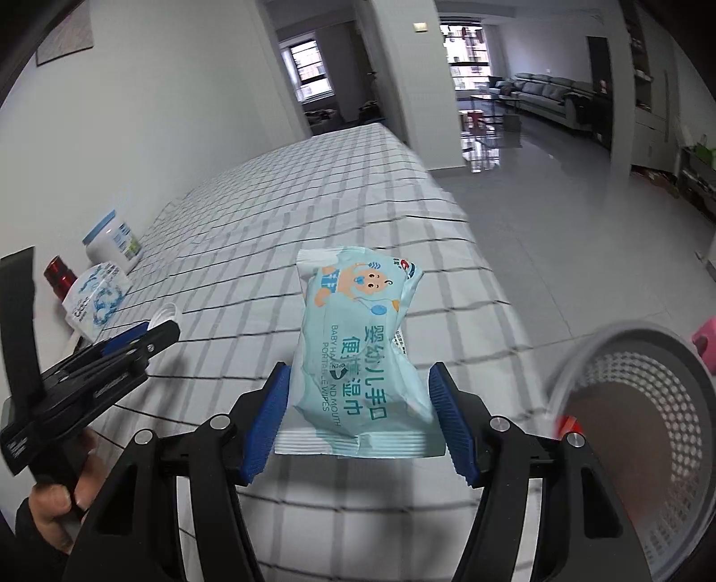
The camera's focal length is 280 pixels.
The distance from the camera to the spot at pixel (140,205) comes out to 68.4 centimeters.
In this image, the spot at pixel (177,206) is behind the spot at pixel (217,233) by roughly 35.8 centimeters.
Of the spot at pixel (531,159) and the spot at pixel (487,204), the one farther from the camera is the spot at pixel (531,159).
